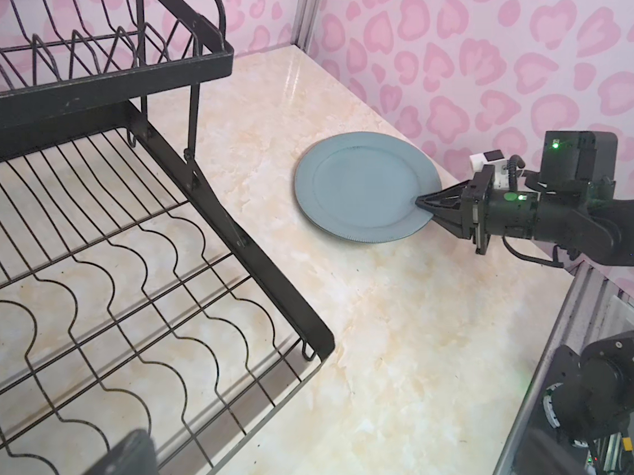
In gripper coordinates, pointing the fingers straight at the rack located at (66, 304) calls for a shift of 26.3 cm to the left and 14.2 cm down.
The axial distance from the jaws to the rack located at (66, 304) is 25.4 cm.
